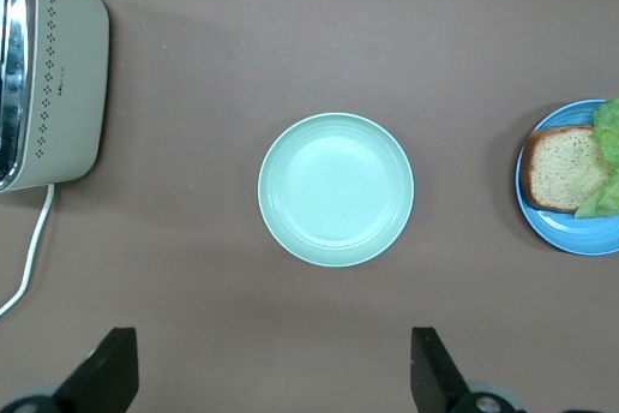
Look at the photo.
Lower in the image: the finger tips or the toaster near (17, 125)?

The finger tips

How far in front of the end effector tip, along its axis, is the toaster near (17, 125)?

28.8 cm

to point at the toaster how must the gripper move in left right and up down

Left: 26.8 cm / up: 7.2 cm

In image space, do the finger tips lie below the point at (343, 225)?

Yes

